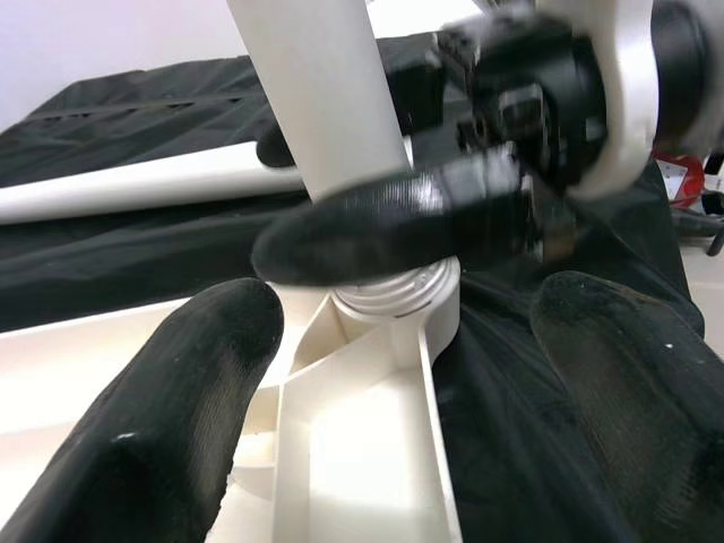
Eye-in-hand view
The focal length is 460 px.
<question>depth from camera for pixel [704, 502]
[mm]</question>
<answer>around 58 mm</answer>
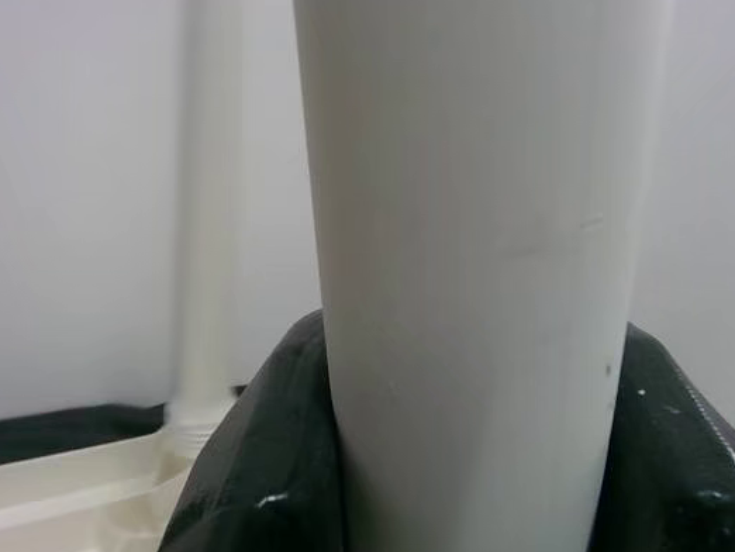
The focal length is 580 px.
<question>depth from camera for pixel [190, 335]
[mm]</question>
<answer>around 390 mm</answer>
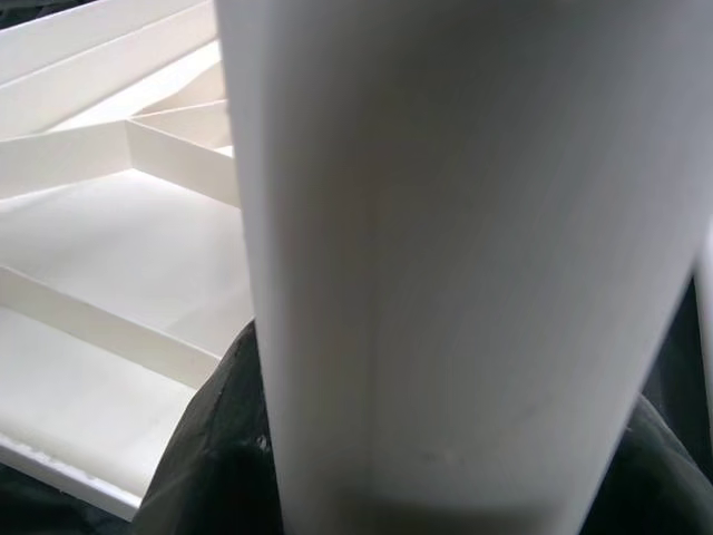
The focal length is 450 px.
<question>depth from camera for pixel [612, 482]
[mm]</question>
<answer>around 60 mm</answer>
